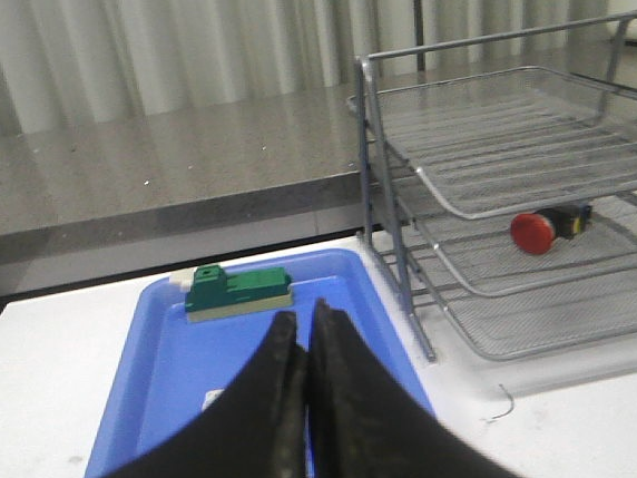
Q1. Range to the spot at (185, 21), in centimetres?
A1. around 118.9 centimetres

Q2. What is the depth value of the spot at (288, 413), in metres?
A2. around 0.083 metres

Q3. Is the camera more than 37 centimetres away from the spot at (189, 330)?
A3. yes

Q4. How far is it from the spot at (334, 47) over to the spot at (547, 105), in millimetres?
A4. around 727 millimetres

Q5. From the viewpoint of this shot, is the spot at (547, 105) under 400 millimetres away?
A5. no

